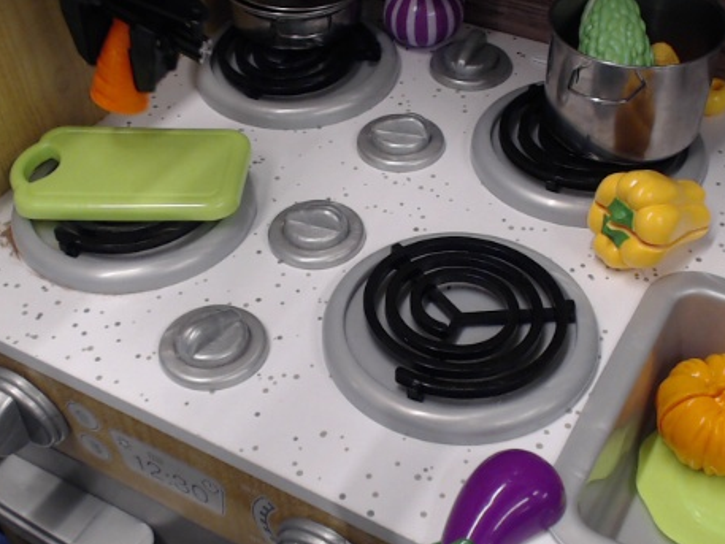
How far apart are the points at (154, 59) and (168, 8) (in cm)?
3.2
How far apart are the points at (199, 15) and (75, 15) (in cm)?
7.4
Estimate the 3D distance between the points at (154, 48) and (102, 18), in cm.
5.4
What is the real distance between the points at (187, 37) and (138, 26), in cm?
2.5
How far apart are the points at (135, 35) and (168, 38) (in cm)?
1.6
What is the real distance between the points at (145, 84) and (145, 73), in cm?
0.9
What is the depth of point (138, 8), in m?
0.48
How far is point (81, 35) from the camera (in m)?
0.50
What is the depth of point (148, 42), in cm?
47.6
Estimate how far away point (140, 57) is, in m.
0.49
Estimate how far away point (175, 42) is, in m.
0.48
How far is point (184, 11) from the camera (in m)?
0.46
